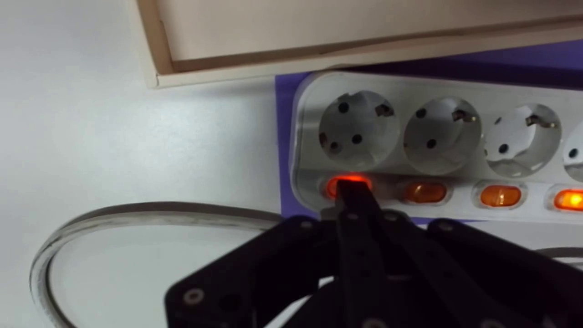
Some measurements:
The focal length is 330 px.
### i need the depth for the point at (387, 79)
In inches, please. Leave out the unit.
6.2

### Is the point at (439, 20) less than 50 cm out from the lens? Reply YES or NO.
YES

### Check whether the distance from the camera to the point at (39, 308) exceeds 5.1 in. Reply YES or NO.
YES

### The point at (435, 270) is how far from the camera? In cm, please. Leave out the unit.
9.1

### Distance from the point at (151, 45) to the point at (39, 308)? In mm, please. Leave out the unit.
192

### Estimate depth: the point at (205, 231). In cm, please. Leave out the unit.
21.6

